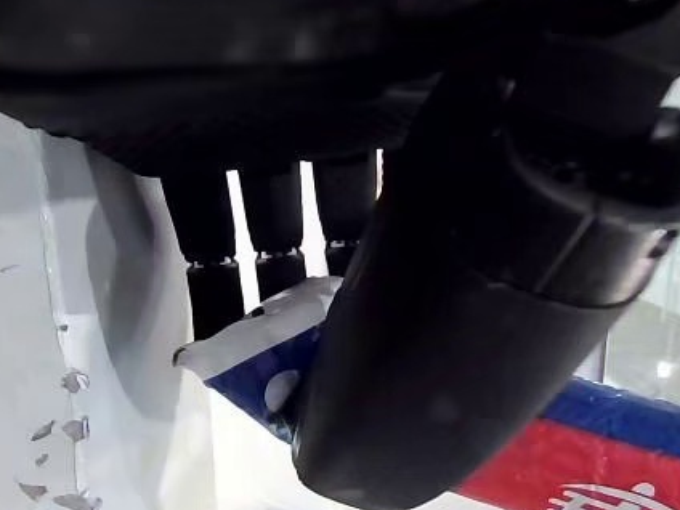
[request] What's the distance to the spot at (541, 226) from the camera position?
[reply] 40 millimetres
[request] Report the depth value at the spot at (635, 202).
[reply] 40 millimetres
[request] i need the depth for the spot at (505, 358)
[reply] 48 millimetres
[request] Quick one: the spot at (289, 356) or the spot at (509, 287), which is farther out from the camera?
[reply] The spot at (289, 356)
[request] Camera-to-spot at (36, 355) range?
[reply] 96 millimetres
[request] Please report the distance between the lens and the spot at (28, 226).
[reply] 92 millimetres
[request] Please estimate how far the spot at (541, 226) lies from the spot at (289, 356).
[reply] 62 millimetres
